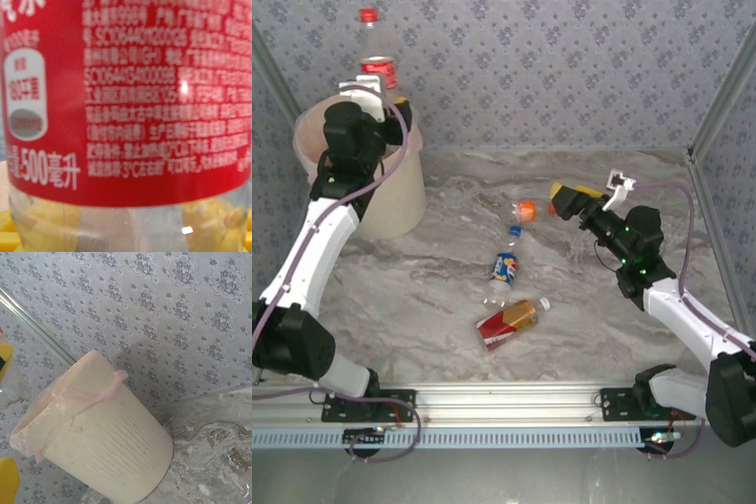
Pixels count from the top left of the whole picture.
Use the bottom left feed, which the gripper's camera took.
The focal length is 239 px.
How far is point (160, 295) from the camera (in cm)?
52.8
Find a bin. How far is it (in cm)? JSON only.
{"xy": [102, 437], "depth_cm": 46.2}
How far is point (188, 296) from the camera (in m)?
0.496
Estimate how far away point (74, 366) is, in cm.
65.9
